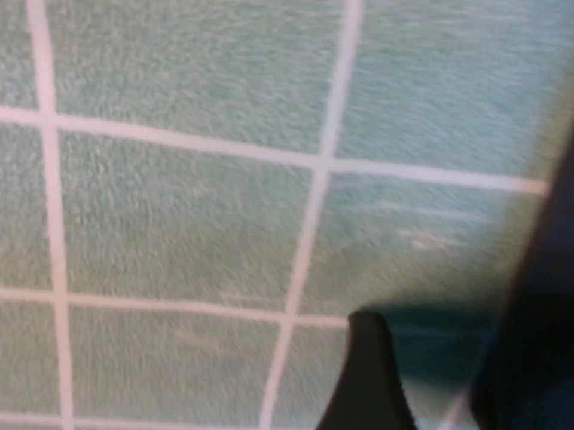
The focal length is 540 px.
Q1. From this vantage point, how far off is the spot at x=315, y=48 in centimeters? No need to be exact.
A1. ~9 centimeters.

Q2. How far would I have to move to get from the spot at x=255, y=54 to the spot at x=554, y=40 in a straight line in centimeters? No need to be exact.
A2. ~5 centimeters.

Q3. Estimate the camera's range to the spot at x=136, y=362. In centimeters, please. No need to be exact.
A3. ~12 centimeters.

